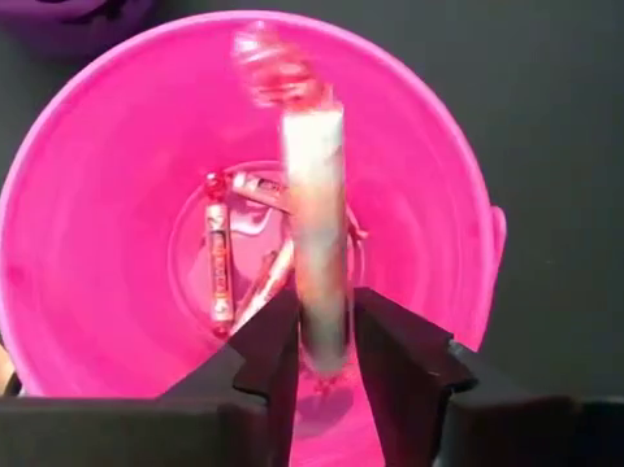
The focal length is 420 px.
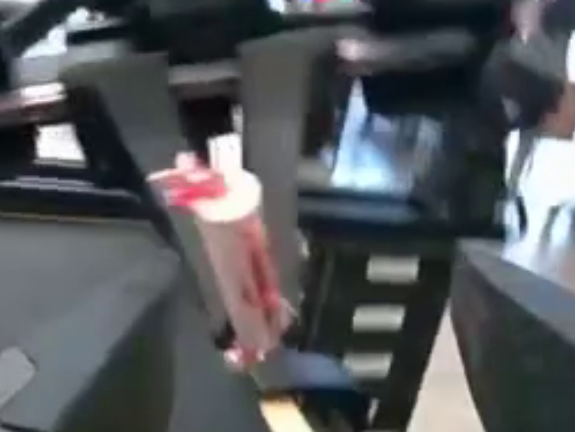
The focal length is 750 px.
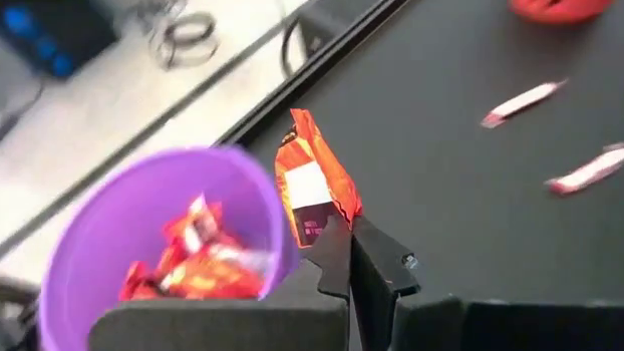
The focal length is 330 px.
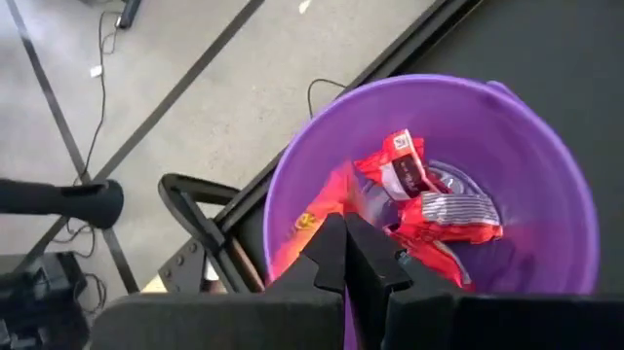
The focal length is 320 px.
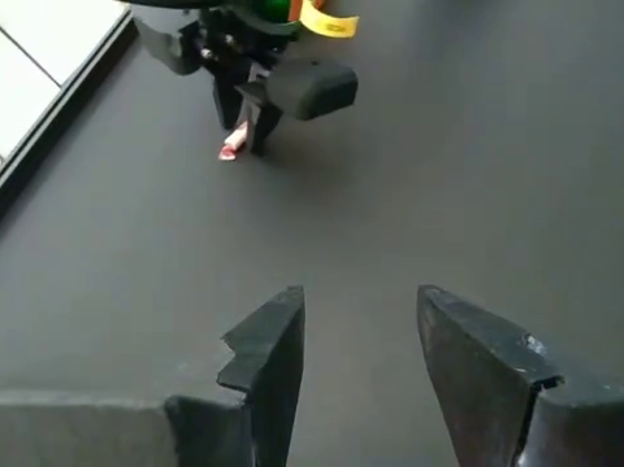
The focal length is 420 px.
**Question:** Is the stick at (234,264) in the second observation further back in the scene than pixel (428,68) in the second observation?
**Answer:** no

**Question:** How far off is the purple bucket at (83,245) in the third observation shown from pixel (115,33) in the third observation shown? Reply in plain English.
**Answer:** The Euclidean distance from pixel (115,33) in the third observation shown to the purple bucket at (83,245) in the third observation shown measures 229.4 cm.

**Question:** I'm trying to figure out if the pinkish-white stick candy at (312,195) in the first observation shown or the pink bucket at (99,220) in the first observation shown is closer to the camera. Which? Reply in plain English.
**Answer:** Between the pinkish-white stick candy at (312,195) in the first observation shown and the pink bucket at (99,220) in the first observation shown, the one more in the foreground is the pinkish-white stick candy.

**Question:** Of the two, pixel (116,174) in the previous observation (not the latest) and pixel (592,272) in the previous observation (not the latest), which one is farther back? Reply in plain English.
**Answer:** Of pixel (116,174) in the previous observation (not the latest) and pixel (592,272) in the previous observation (not the latest), the one farther from the camera is pixel (116,174) in the previous observation (not the latest).

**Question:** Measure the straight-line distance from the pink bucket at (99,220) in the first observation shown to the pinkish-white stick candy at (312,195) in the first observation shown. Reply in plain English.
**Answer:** The segment joining the pink bucket at (99,220) in the first observation shown and the pinkish-white stick candy at (312,195) in the first observation shown has a length of 10.1 cm.

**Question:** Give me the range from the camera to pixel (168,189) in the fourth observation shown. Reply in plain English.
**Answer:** The camera is separated from pixel (168,189) in the fourth observation shown by 30.0 cm.

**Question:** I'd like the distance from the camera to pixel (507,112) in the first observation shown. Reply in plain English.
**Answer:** Seen from the camera, pixel (507,112) in the first observation shown lies at a depth of 25.2 cm.

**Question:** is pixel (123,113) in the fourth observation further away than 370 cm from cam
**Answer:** no

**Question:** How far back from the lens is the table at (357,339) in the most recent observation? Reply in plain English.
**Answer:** The image puts the table at (357,339) in the most recent observation at a depth of 28.2 cm.

